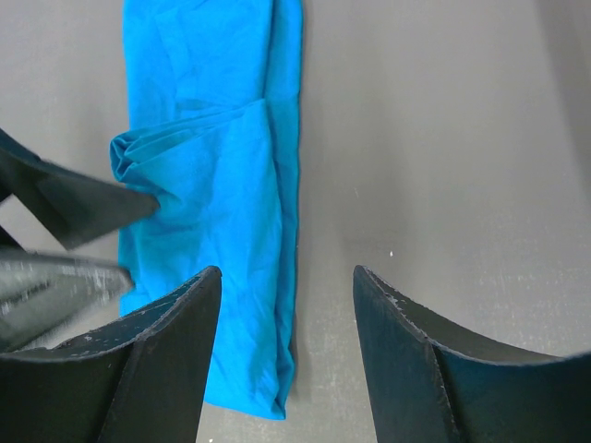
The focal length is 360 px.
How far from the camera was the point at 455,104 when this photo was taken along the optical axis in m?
0.232

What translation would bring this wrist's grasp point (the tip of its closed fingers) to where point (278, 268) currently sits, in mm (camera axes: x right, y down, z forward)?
(-8, 10, 99)

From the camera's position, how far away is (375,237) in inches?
9.68

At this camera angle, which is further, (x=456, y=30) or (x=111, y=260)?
(x=111, y=260)

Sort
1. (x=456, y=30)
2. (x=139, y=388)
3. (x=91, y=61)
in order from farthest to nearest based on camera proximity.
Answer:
(x=91, y=61), (x=456, y=30), (x=139, y=388)

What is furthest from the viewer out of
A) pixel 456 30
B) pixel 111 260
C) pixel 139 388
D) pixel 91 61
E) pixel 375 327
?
pixel 91 61

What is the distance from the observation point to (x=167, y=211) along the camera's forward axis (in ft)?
0.902

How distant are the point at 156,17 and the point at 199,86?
0.254 feet

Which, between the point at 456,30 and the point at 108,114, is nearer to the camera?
the point at 456,30

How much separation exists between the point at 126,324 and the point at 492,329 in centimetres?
20.7

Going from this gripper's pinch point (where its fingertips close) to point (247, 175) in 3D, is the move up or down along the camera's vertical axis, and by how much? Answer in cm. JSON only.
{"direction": "up", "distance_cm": 5.3}

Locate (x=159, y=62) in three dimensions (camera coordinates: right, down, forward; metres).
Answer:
(-0.118, -0.141, 0.311)

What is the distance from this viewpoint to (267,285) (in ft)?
0.794

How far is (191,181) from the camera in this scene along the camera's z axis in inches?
10.19

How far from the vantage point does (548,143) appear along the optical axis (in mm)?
210

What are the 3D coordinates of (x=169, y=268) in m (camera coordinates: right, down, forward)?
(-0.094, 0.033, 0.270)

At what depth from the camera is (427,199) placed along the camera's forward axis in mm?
234

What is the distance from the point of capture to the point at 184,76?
301 mm

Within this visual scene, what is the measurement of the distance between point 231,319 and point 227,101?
16.1 centimetres

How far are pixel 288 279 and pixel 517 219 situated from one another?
0.150m

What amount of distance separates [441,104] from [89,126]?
1.101 feet

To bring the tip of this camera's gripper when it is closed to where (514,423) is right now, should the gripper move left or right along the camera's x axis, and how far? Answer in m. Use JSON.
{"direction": "right", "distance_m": 0.034}

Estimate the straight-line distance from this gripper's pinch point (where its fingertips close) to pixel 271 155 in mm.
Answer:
114

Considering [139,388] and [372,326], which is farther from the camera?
[372,326]

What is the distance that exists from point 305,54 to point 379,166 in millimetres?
107

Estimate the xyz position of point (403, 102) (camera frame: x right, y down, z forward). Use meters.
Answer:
(0.073, -0.083, 0.245)

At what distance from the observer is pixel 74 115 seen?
378mm
